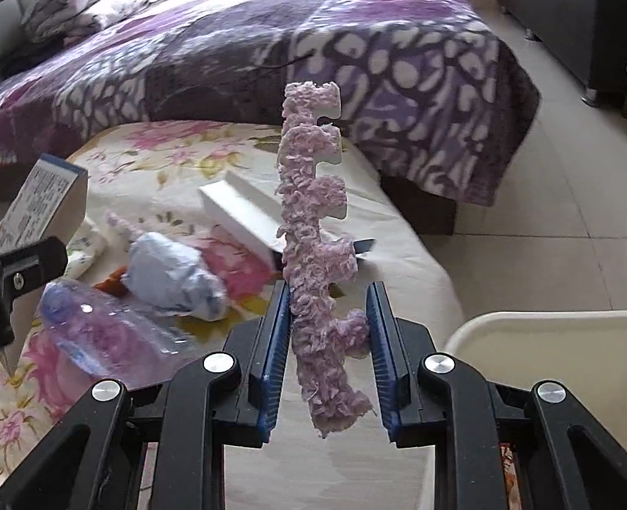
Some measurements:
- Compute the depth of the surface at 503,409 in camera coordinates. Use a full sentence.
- From where the picture was taken, the surface at 503,409 is about 6.8 cm away.
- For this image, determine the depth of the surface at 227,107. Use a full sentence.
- In camera coordinates, the surface at 227,107 has a depth of 50.4 cm.
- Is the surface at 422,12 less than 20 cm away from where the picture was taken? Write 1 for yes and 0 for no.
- 0
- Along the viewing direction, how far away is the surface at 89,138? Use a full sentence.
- Looking through the camera, the surface at 89,138 is about 63.3 cm away.
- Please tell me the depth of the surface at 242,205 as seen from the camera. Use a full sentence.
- Judging by eye, the surface at 242,205 is 30.0 cm from the camera.
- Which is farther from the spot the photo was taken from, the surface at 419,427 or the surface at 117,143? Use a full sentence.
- From the camera's viewpoint, the farther of the surface at 419,427 and the surface at 117,143 is the surface at 117,143.
